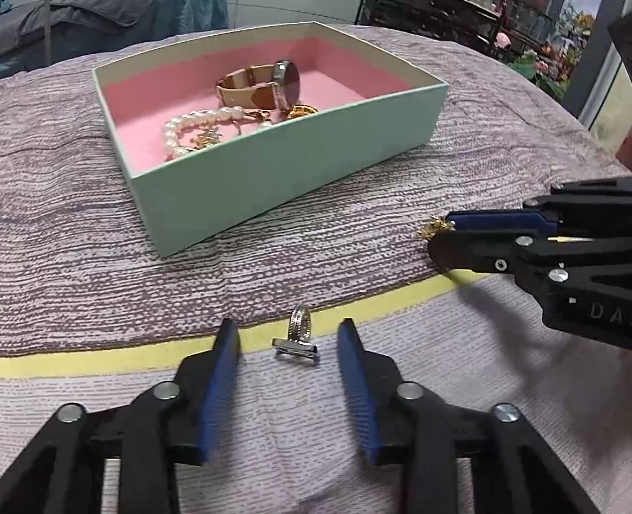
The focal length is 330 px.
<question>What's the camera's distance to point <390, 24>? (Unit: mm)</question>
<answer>It's 713 mm away.</answer>
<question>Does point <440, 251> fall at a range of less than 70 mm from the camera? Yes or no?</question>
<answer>No.</answer>
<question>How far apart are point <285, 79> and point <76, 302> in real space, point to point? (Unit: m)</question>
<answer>It's about 0.186 m.</answer>
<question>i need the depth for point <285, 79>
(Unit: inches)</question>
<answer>Maybe 8.0 in.</answer>
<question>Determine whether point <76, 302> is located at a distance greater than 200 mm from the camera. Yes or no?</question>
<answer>No.</answer>
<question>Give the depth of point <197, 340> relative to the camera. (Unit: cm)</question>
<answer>It's roughly 12.1 cm from the lens.</answer>
